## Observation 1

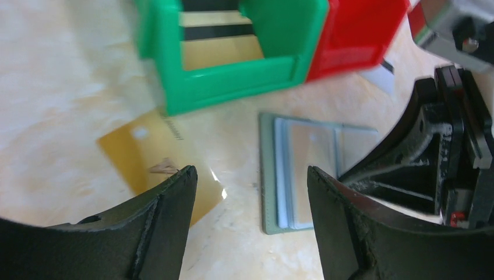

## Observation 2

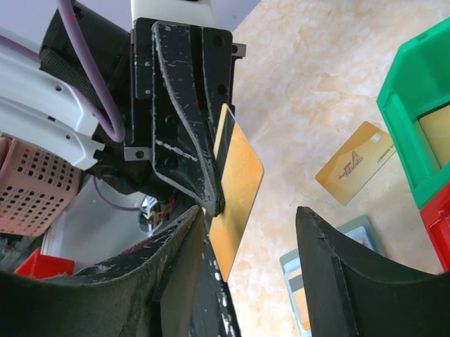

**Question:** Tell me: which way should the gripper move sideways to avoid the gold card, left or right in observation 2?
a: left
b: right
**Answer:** a

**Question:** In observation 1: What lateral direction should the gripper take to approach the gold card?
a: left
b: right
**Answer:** a

